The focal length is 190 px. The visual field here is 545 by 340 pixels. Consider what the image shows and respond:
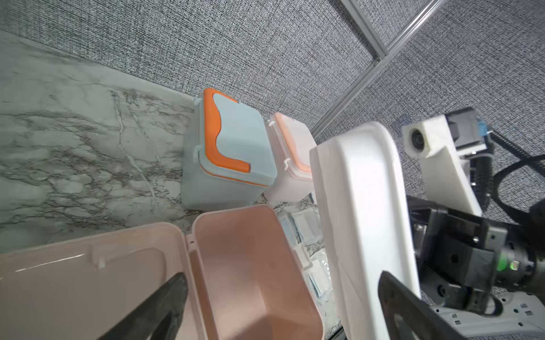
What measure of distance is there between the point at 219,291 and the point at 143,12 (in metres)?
0.620

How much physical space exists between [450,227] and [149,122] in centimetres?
55.4

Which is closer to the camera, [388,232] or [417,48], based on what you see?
[388,232]

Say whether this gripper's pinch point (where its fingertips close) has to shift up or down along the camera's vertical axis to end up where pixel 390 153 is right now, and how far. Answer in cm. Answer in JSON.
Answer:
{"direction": "up", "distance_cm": 6.3}

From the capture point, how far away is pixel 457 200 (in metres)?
0.154

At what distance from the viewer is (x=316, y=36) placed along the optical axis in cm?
65.9

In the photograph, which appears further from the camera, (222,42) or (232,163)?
(222,42)

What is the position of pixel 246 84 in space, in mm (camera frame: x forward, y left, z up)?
(705, 116, 310)

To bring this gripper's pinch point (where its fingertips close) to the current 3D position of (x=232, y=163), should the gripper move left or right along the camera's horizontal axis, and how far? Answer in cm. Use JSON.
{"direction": "left", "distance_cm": 7.8}

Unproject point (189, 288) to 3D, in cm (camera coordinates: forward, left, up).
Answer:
(21.3, 10.0, -12.1)

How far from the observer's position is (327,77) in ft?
2.683

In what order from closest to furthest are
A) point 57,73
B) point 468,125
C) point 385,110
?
point 468,125 → point 57,73 → point 385,110

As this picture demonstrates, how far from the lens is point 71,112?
35.6 cm

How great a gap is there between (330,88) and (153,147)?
75.2 cm

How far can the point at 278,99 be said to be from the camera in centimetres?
82.1

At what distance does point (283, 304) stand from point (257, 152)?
0.889 feet

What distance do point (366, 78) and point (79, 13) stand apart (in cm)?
93.4

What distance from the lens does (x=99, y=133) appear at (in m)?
0.366

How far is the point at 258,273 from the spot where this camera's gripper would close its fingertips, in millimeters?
330

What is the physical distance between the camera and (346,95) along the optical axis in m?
0.917

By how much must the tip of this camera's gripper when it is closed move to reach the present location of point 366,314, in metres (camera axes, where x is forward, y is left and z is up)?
(0.029, -0.058, -0.036)

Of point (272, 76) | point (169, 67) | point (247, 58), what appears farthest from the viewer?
point (272, 76)

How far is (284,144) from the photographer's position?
0.492m

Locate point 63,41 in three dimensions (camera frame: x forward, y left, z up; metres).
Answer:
(0.434, 0.489, 0.282)

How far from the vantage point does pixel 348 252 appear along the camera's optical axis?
133 mm

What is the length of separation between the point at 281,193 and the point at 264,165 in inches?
6.96

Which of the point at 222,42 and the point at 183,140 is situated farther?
the point at 222,42
